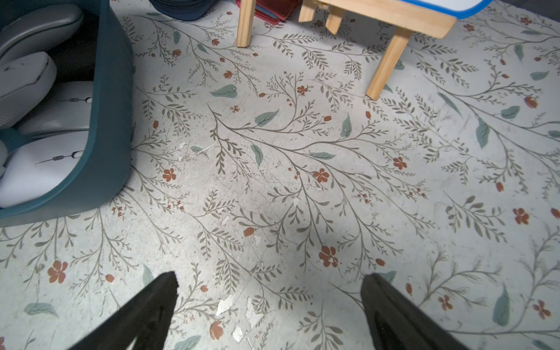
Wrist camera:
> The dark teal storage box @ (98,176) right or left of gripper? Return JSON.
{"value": "left"}
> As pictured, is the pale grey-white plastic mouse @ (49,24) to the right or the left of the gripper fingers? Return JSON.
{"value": "left"}
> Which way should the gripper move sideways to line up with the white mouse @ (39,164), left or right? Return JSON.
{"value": "left"}
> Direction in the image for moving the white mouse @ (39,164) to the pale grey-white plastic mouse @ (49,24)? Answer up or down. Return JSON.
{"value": "up"}
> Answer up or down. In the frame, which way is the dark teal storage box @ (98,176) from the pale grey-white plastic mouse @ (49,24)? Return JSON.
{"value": "down"}
